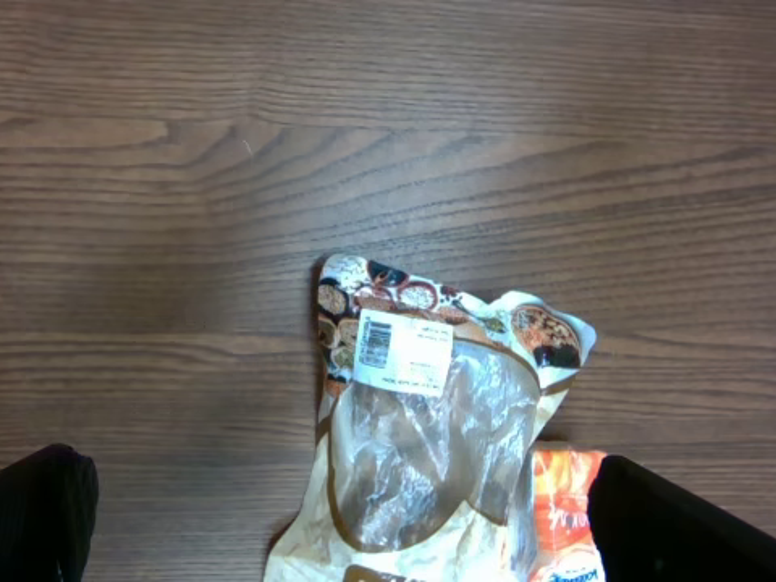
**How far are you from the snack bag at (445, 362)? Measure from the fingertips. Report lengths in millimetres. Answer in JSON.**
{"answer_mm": 184}

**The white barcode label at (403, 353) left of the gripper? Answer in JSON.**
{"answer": false}

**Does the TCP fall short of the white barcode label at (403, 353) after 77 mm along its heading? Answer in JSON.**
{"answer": true}

